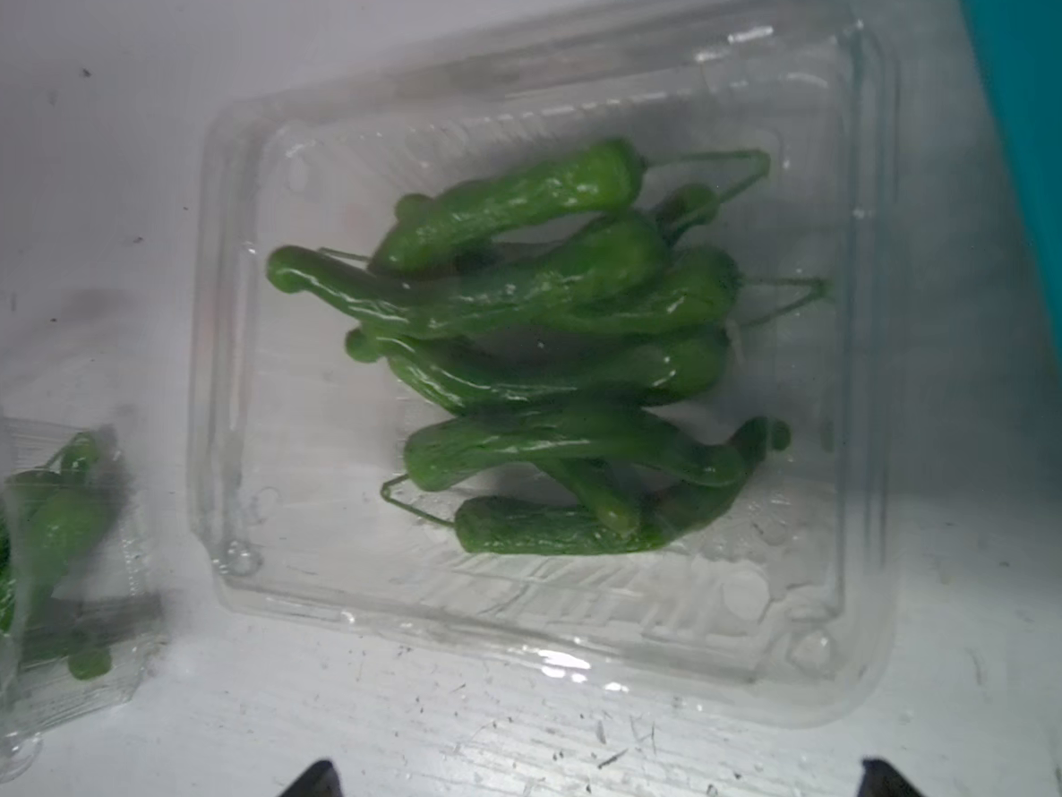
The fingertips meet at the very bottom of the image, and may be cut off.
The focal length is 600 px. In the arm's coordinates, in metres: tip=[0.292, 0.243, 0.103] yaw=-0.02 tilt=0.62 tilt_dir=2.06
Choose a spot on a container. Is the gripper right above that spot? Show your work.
Container: pixel (745, 616)
Going straight down, the gripper lands at: (700, 650)
Gap right in the image ≈ 0.013 m
Gap up in the image ≈ 0.010 m
Image right, in the arm's axes = (cos(yaw), sin(yaw)) = (cos(-0.02), sin(-0.02)) = (1.000, -0.020)
Image up, in the arm's axes = (-sin(yaw), cos(yaw)) = (0.020, 1.000)
Move = gap right × image right + gap up × image up = 0.013 × (1.000, -0.020) + 0.010 × (0.020, 1.000) = (0.013, 0.010) m
Target = tip + move = (0.292, 0.243) + (0.013, 0.010) = (0.305, 0.253) m
Length of the move = √(0.013² + 0.010²) = 0.016 m
Lined up (within 0.02 m)? 0.016 < 0.02, so yes
